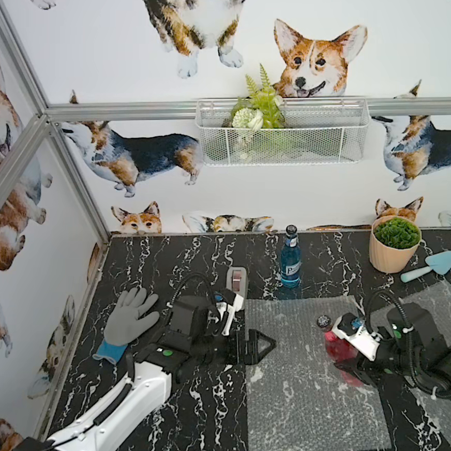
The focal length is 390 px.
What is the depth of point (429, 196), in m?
1.20
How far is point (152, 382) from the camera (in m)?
0.56
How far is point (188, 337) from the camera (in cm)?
65.4
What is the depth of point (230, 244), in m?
1.21
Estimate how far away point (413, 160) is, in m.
1.10
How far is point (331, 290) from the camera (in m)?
1.10
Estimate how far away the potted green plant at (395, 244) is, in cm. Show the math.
Actual span ≈ 16.4 cm
Edges: (395, 215), (395, 272)
Span in the image = 272 - 215 = 57 px
Depth = focal length × actual span / span in the image = 390 × 16.4 / 57 = 112.2 cm
